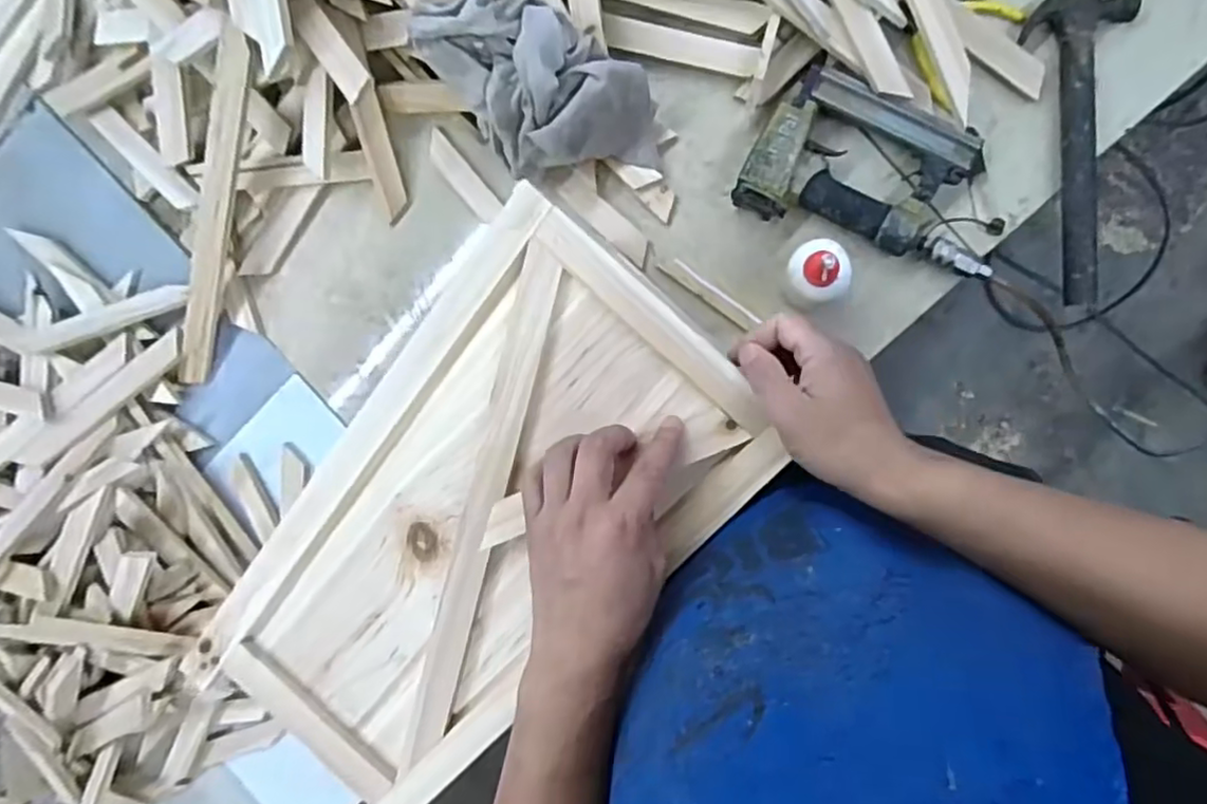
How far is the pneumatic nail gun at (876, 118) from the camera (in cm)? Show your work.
Endpoints: (730, 196), (992, 270)
Actual size: about 25.5 cm
Size in pixels = sqrt((992 - 730)^2 + (270 - 196)^2) = 272 px
Focal length: about 680 px
Distance = focal length * actual size / size in pixels = 680 * 25.5 / 272 = 63.8 cm
